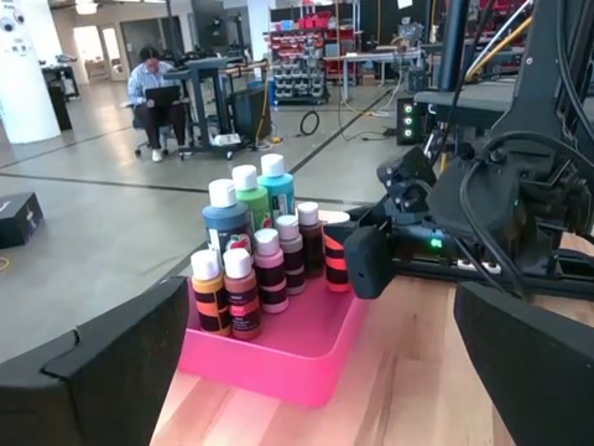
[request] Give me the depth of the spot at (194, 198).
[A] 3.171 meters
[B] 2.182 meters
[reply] [A] 3.171 meters
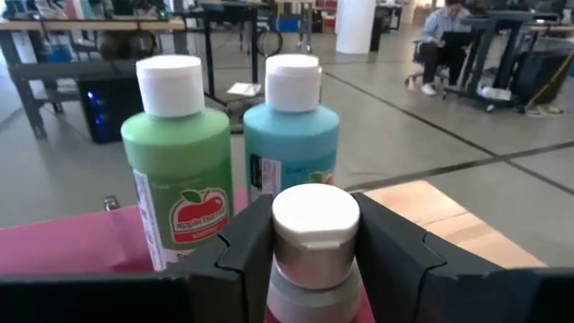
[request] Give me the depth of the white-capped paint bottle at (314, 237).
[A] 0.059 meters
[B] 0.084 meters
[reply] [B] 0.084 meters
